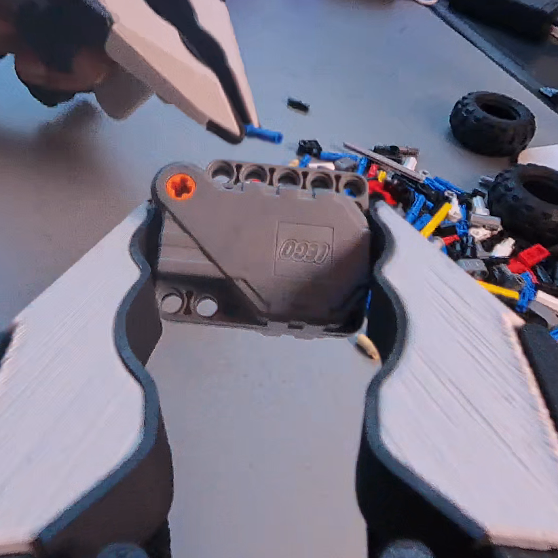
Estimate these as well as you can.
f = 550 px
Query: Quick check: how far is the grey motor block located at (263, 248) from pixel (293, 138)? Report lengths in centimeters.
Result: The straight-line distance between the grey motor block located at (263, 248) and pixel (293, 138) is 25 cm.
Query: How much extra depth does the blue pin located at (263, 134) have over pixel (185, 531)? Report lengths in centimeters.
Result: Along the optical axis, the blue pin located at (263, 134) lies beyond pixel (185, 531) by 5 cm.
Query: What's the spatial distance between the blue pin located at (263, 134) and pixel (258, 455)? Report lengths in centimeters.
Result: Measured point to point, the blue pin located at (263, 134) and pixel (258, 455) are 13 cm apart.
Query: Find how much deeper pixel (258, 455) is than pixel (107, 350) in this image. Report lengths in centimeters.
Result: Pixel (258, 455) is farther from the camera than pixel (107, 350) by 12 cm.
